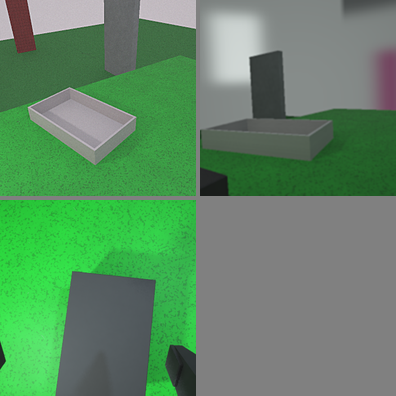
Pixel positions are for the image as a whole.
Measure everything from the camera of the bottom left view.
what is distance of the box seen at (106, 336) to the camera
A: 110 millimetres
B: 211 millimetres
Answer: B
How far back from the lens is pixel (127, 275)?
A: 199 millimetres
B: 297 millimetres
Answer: B
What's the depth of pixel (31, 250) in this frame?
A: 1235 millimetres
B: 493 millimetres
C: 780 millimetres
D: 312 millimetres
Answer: D
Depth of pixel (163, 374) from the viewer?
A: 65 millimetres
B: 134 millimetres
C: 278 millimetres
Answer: C
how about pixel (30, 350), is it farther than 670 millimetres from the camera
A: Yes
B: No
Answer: B
